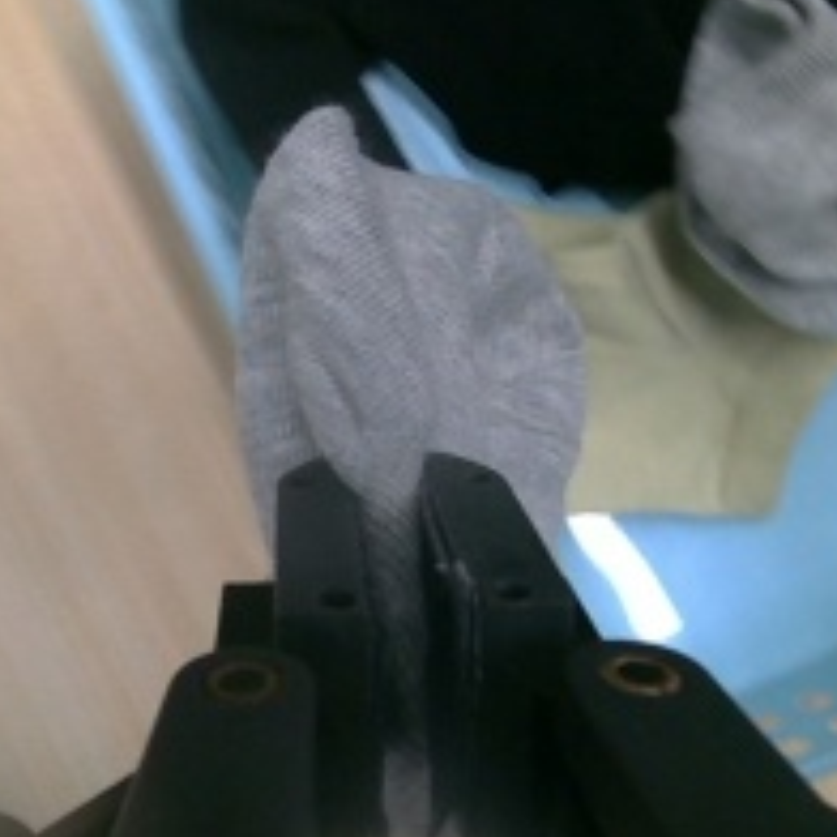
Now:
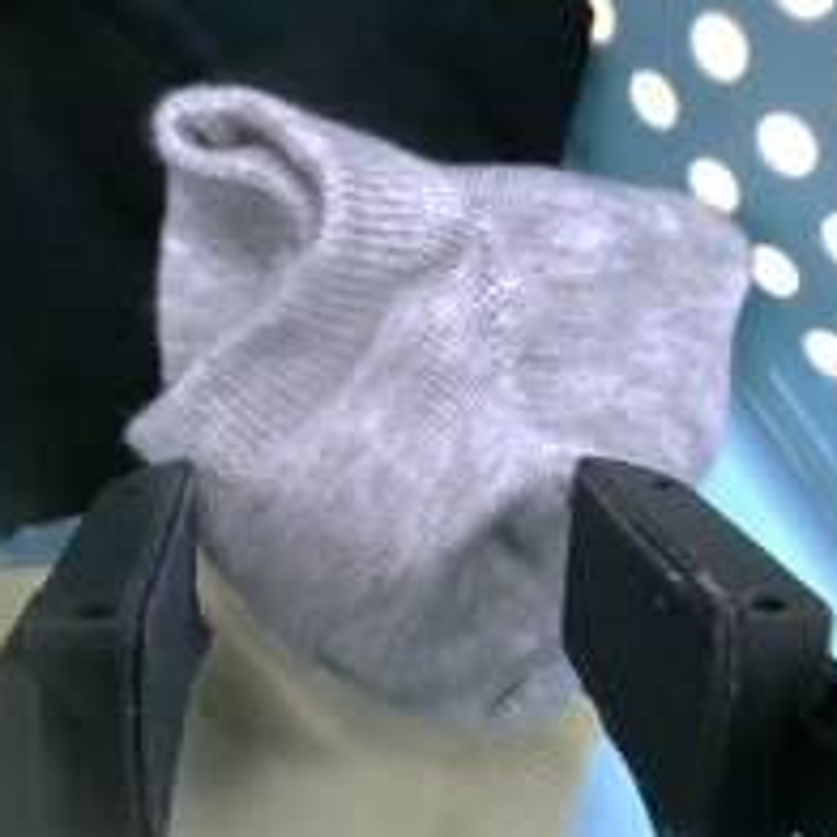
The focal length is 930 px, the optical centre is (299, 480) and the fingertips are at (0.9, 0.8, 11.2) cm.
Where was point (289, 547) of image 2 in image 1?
[746, 184]
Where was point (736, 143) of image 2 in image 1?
out of view
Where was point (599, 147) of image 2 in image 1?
out of view
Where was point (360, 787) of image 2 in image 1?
[700, 369]
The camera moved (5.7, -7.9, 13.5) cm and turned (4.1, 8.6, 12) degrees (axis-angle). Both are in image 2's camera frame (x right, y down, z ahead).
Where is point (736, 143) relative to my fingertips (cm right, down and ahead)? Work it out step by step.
Match in image 1: out of view, so can't triangulate
Depth ~ 12.4 cm
Right of the camera = (x - centre x) * depth / focal length = (736 - 299) * 12.4 / 930 = 5.8 cm
Down from the camera = (y - centre y) * depth / focal length = (143 - 480) * 12.4 / 930 = -4.5 cm
From the fingertips = (right, down, depth) - fingertips = (5.8, -4.5, 12.4) - (0.9, 0.8, 11.2) = (4.9, -5.3, 1.2) cm
Between the fingers? no
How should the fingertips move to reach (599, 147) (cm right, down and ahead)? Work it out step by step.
Match in image 1: out of view, so can't triangulate
Depth ~ 14.5 cm
Right of the camera = (x - centre x) * depth / focal length = (599 - 299) * 14.5 / 930 = 4.7 cm
Down from the camera = (y - centre y) * depth / focal length = (147 - 480) * 14.5 / 930 = -5.2 cm
From the fingertips = (right, down, depth) - fingertips = (4.7, -5.2, 14.5) - (0.9, 0.8, 11.2) = (3.8, -6.0, 3.3) cm
Between the fingers? no
